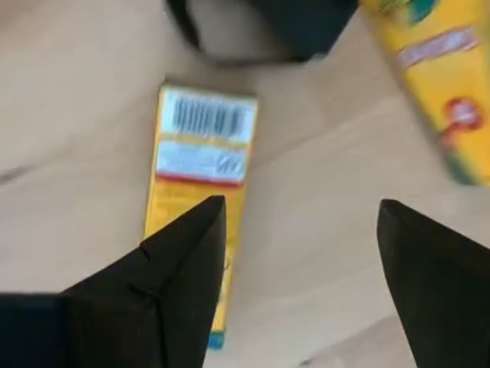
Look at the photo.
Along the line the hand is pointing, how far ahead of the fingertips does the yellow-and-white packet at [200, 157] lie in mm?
~60 millimetres
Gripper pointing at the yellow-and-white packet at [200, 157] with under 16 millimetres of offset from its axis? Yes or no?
No
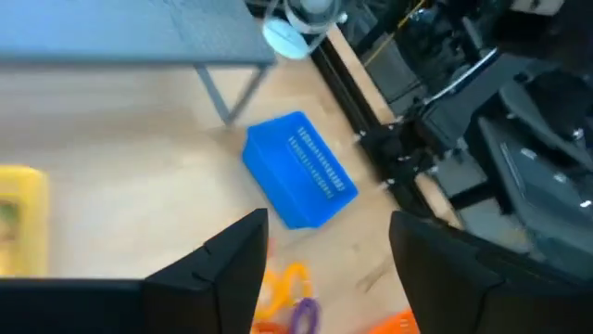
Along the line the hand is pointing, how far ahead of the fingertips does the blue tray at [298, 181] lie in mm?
~377 millimetres
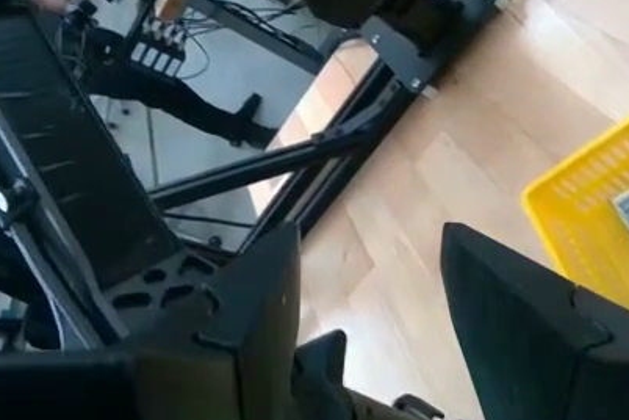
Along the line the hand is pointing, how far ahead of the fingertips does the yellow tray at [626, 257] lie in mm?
~175 millimetres
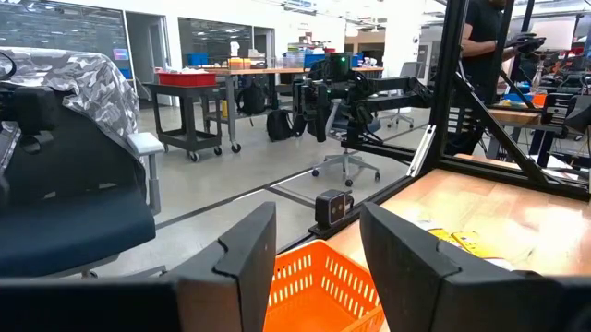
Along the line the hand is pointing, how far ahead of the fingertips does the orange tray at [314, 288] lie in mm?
~168 millimetres
